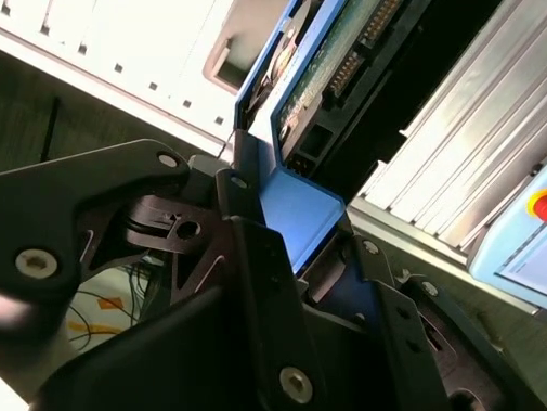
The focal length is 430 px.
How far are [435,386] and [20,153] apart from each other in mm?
1565

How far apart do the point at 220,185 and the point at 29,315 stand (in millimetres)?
59

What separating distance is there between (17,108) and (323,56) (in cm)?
142.5

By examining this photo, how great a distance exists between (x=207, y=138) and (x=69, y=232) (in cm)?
42.3

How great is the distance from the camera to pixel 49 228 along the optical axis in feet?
0.236

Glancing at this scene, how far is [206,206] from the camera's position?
4.39 inches

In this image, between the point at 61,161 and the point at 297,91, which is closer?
the point at 61,161

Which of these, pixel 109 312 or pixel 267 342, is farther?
pixel 109 312

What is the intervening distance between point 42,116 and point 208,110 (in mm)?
1074

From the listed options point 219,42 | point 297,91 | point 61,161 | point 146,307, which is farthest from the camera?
point 146,307

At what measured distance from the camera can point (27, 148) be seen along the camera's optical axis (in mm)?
1357

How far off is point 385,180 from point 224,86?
0.739 ft

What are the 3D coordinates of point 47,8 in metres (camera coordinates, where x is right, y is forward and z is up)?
(-0.224, 0.410, 0.196)

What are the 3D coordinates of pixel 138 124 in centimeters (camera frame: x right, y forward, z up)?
(-42.8, 132.9, 25.6)

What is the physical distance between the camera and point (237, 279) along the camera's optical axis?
8.2 centimetres

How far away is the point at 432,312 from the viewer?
11.7 centimetres

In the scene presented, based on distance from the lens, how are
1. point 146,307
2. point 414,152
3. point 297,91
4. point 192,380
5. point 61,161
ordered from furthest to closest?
point 146,307
point 414,152
point 297,91
point 61,161
point 192,380

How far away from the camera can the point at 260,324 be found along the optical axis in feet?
0.238

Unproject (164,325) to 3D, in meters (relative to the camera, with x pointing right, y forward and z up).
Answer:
(-0.018, 0.070, -0.020)

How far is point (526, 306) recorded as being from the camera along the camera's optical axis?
0.632m

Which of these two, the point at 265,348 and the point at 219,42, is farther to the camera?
the point at 219,42

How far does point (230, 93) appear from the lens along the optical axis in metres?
0.463

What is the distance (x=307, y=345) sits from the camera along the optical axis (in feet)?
0.247
